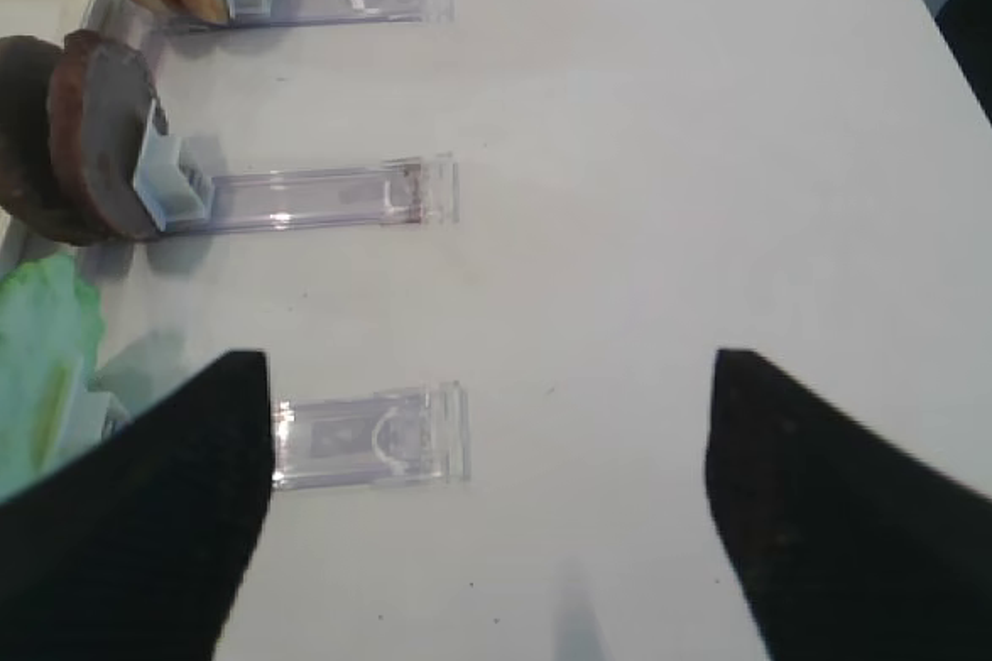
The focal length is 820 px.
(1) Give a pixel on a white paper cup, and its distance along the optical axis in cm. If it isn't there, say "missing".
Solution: missing
